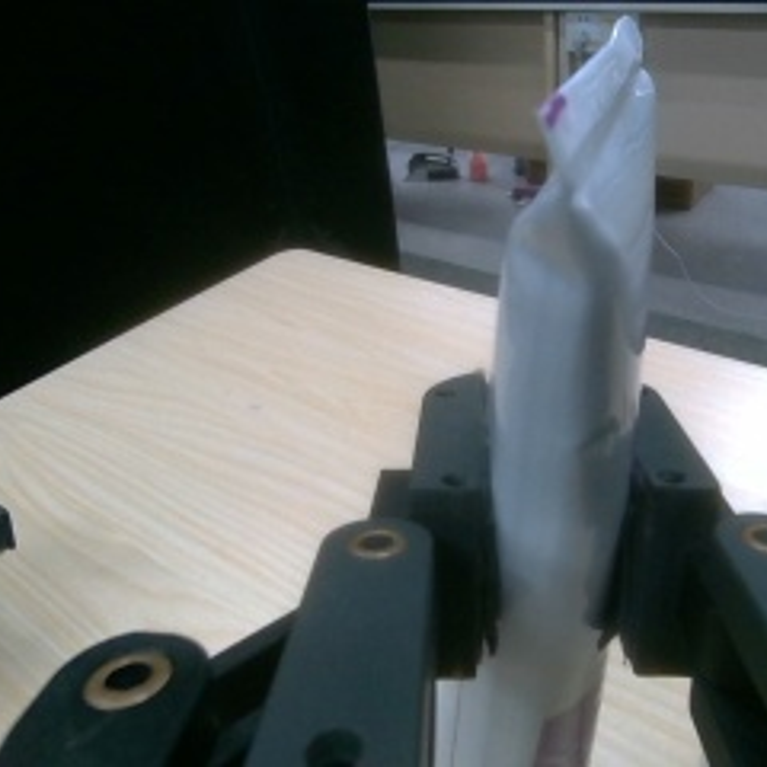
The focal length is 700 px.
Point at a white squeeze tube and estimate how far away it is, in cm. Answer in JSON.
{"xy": [516, 714], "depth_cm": 8.8}
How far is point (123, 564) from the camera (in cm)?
37.8
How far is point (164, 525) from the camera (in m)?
0.398
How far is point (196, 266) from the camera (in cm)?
144.4
